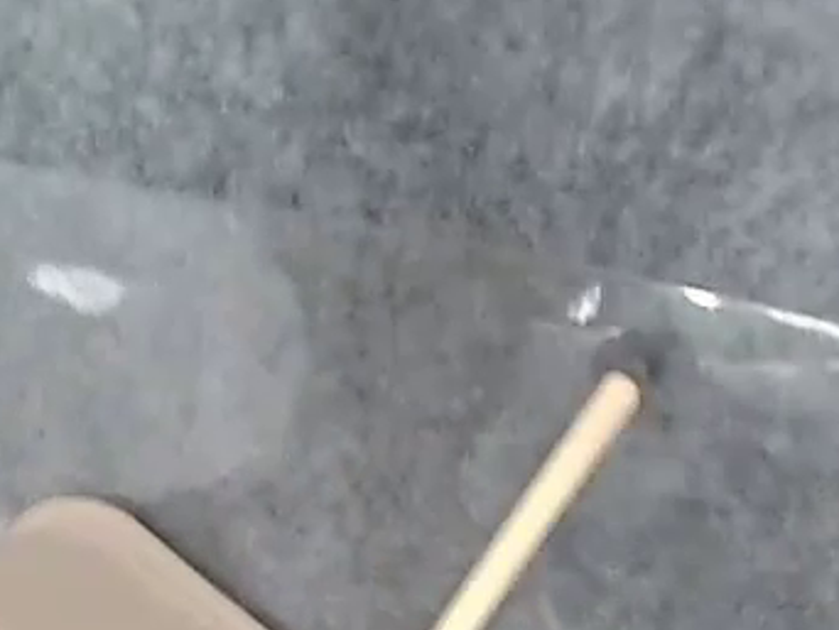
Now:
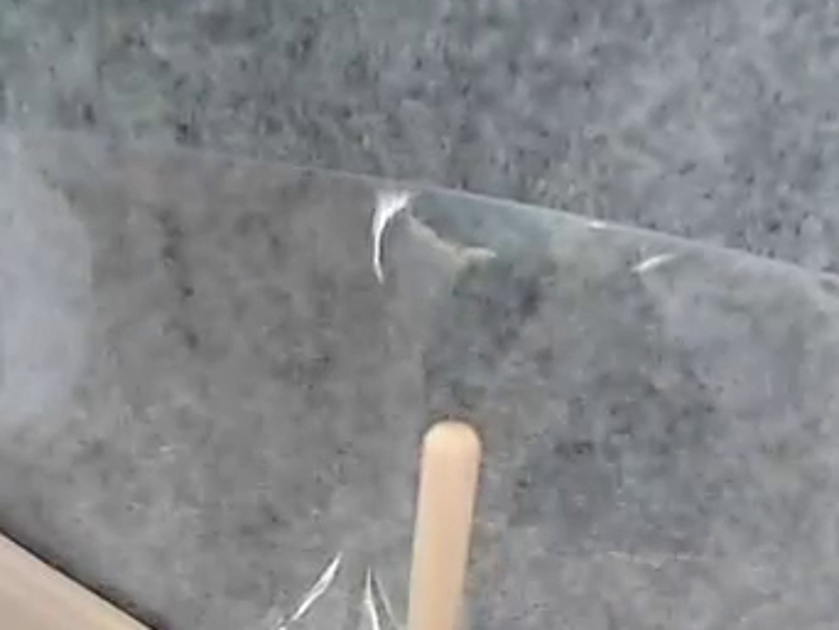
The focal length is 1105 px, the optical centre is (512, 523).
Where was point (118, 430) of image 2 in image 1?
[288, 469]
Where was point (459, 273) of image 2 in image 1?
[596, 346]
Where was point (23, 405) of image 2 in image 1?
[212, 444]
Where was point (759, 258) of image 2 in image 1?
out of view
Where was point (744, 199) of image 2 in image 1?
out of view
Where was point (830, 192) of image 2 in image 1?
out of view
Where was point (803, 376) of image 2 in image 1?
out of view
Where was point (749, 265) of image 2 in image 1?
out of view
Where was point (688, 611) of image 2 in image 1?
out of view
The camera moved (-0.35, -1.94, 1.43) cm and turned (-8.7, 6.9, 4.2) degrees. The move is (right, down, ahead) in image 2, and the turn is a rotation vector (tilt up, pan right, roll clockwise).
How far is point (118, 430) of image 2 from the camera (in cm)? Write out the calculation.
Match in image 1: (288, 469)
Lens distortion: small
Corrected for the turn = (288, 469) rotated by (8.7, -6.9, -4.2) degrees = (130, 316)
Shift in y = 316 - 430 = -114 px
Pixels from centre = 316 - 523 = -207 px
Depth = (focal length × move down - pixels from centre × move ahead) / shift = (1105 × (-1.94) - (-207) × 1.43) / (-114) = (-2143.7 - (-296.01)) / (-114) = -1847.69 / (-114) = 16.2 cm
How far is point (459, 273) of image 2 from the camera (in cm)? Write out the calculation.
Match in image 1: (596, 346)
Lens distortion: small
Corrected for the turn = (596, 346) rotated by (8.7, -6.9, -4.2) degrees = (443, 167)
Shift in y = 167 - 273 = -106 px
Pixels from centre = 167 - 523 = -356 px
Depth = (focal length × move down - pixels from centre × move ahead) / shift = (1105 × (-1.94) - (-356) × 1.43) / (-106) = (-2143.7 - (-509.08)) / (-106) = -1634.62 / (-106) = 15.4 cm
